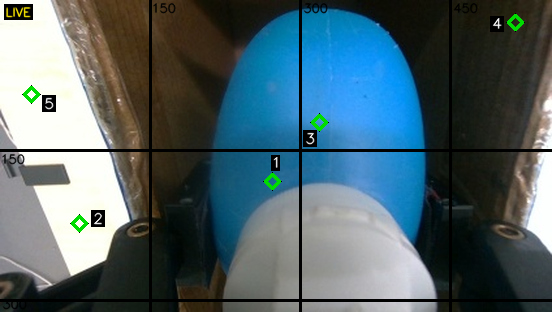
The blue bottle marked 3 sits 6.5 cm from the camera.
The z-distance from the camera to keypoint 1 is 6.8 cm.
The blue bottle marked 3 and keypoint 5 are 28.5 cm apart.
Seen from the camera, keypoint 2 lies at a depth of 28.5 cm.
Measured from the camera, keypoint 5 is 24.0 cm away.
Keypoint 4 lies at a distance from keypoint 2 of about 35.2 cm.
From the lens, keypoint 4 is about 6.5 cm away.
